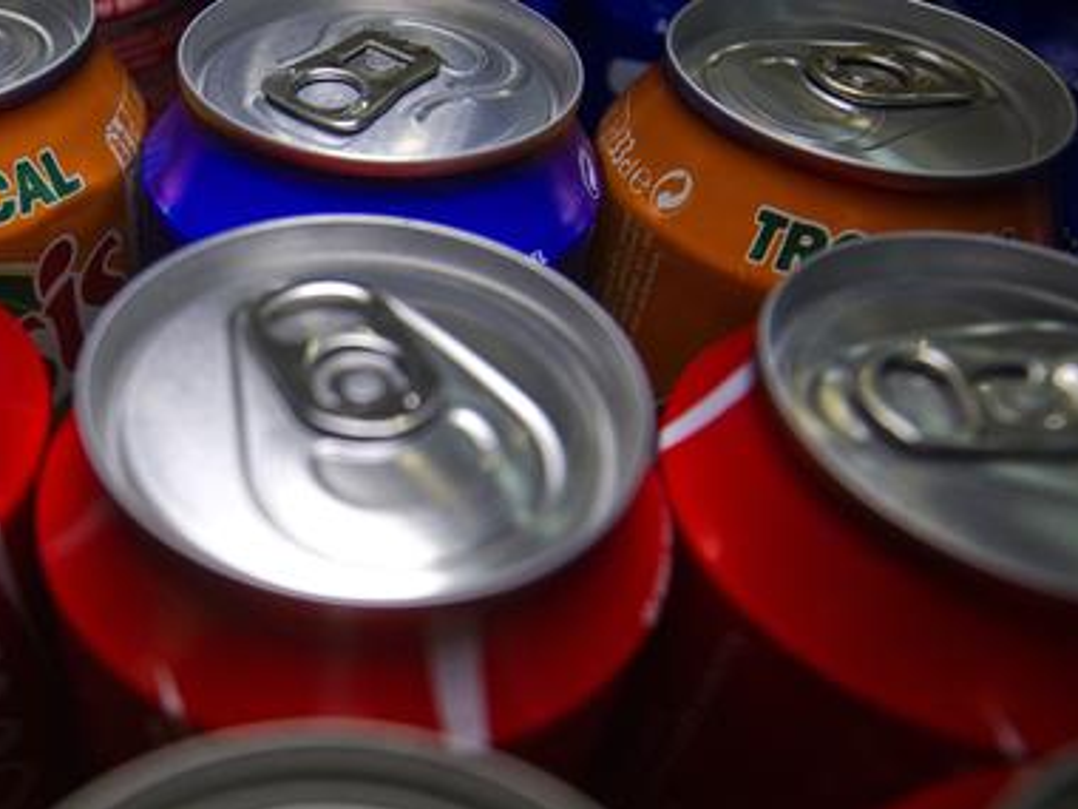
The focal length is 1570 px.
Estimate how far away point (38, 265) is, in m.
0.215
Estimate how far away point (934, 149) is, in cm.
22.5
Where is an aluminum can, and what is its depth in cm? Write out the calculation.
Position in the image: (356, 495)
Endpoints: (43, 495), (656, 495)
Span in the image = 656 - 43 = 613 px
True span ≈ 6.5 cm
Distance = focal length · true span / span in the image = 1570 · 6.5 / 613 = 16.6 cm
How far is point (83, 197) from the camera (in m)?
0.215
